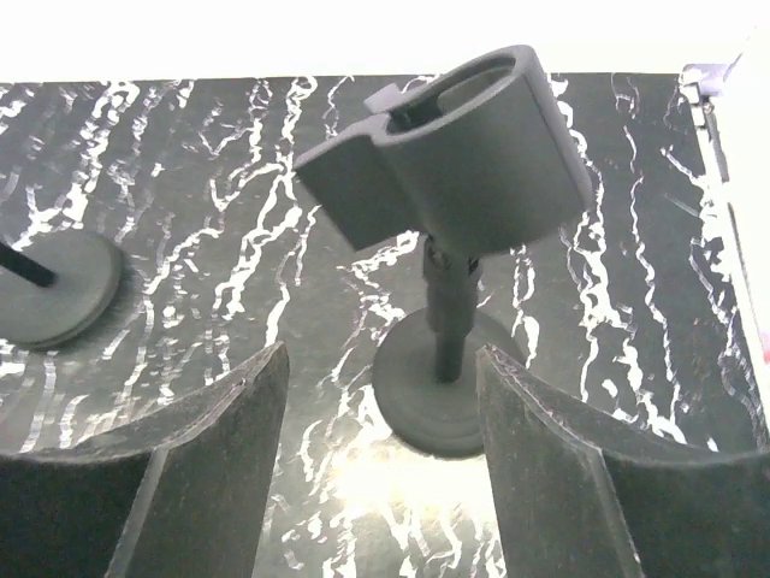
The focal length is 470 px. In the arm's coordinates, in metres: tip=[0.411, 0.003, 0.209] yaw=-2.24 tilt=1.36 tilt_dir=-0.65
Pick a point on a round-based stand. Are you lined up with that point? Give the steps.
Round-based stand: pixel (41, 318)
Spot straight below the gripper: (415, 460)
Error right in the image ≈ -0.304 m
Error up in the image ≈ 0.112 m
Image right, in the arm's axes = (cos(yaw), sin(yaw)) = (cos(-2.24), sin(-2.24)) = (-0.620, -0.784)
Image up, in the arm's axes = (-sin(yaw), cos(yaw)) = (0.784, -0.620)
Move = error right × image right + error up × image up = -0.304 × (-0.620, -0.784) + 0.112 × (0.784, -0.620) = (0.276, 0.169) m
Target = tip + move = (0.411, 0.003) + (0.276, 0.169) = (0.687, 0.172) m
Length of the move = √(0.276² + 0.169²) = 0.324 m
Lined up (within 0.02 m)? 0.324 ≥ 0.02, so no
